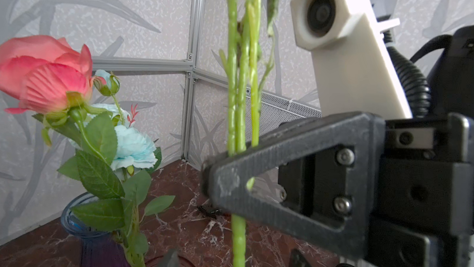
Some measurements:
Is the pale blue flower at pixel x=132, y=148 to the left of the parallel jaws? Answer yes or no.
Yes

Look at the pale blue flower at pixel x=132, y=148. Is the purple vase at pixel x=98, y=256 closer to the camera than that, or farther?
farther

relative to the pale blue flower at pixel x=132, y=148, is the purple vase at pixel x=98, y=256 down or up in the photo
down

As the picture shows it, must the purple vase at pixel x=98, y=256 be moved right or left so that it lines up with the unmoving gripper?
right

